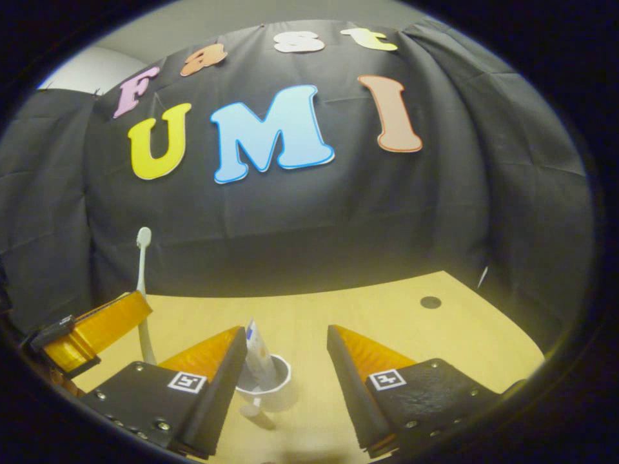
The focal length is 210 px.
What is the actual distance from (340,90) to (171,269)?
0.860 metres

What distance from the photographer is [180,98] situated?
1.673 feet

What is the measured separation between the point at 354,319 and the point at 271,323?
0.560ft

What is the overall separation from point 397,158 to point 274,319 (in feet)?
1.807

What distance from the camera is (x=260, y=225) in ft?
1.804

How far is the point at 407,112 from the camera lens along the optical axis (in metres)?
0.470

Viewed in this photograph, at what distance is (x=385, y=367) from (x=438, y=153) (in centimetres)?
63.6

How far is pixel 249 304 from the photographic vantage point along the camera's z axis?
1.564 ft

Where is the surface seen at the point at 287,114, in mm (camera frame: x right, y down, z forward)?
(-51, -378, 496)

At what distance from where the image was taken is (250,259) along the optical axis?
0.568 metres

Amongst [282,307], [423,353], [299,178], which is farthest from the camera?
[299,178]

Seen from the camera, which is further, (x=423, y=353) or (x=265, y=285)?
(x=265, y=285)

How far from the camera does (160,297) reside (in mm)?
513

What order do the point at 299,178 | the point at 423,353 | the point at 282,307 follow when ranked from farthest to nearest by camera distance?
the point at 299,178 > the point at 282,307 > the point at 423,353

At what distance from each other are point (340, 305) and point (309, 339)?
0.130 m

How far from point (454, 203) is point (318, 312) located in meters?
0.521

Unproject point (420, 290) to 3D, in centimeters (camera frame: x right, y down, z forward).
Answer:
(27.2, 15.6, 43.0)

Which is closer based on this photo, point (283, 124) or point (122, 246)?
point (283, 124)

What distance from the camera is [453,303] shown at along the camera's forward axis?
34.6 cm

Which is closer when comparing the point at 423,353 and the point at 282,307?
the point at 423,353

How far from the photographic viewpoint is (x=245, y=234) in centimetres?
55.8

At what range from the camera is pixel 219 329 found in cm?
36.9

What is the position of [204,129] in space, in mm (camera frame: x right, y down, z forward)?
(-327, -383, 531)
